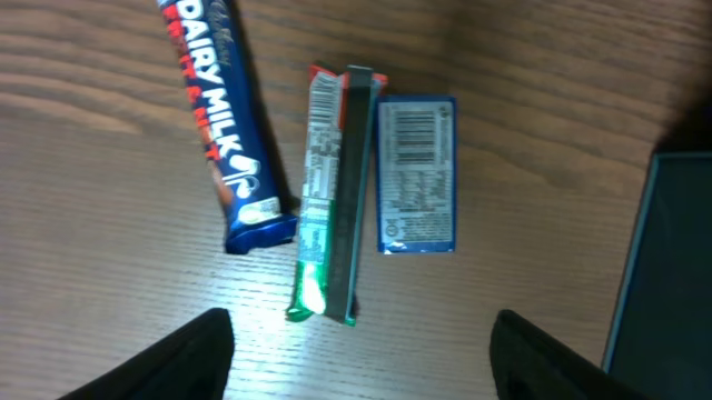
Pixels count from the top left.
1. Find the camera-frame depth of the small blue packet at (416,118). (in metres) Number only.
0.17
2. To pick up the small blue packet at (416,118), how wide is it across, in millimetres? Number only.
38
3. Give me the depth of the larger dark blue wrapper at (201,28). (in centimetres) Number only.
16
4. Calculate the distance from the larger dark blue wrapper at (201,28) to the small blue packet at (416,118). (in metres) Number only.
0.11
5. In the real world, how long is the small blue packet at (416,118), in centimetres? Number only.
8
